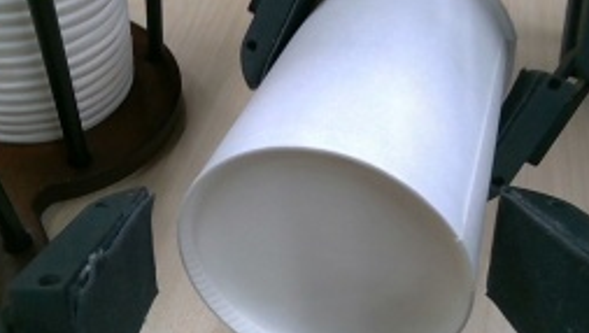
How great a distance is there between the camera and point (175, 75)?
0.718ft

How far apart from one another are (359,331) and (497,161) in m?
0.061

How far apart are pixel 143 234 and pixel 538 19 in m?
0.307

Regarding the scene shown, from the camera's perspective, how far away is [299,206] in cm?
8.5

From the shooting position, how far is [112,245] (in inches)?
2.94

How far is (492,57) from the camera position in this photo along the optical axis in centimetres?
12.2

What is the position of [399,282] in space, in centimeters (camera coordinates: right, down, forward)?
(1.8, 2.0, 8.7)

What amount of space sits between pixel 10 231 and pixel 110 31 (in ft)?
0.248

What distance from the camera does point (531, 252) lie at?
0.270 ft

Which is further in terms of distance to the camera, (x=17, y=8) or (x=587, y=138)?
(x=587, y=138)

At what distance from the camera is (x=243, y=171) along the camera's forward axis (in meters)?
0.084

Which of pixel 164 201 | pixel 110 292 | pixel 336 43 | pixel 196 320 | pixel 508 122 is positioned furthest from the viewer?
pixel 164 201

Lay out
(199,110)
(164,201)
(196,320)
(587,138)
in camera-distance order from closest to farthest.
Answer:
(196,320)
(164,201)
(199,110)
(587,138)

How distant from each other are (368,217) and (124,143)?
0.133m

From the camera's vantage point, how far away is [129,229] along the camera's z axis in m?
0.080

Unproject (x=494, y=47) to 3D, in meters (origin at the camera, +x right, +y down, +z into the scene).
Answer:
(0.048, -0.029, 0.126)

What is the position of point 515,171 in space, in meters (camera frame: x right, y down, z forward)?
(0.056, 0.001, 0.131)

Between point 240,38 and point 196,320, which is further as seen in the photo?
point 240,38

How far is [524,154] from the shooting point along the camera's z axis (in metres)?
0.129

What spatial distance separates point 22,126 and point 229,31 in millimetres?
123

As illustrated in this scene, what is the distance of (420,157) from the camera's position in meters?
0.081

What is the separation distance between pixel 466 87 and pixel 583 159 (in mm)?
168

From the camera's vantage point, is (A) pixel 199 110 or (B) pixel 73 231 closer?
(B) pixel 73 231
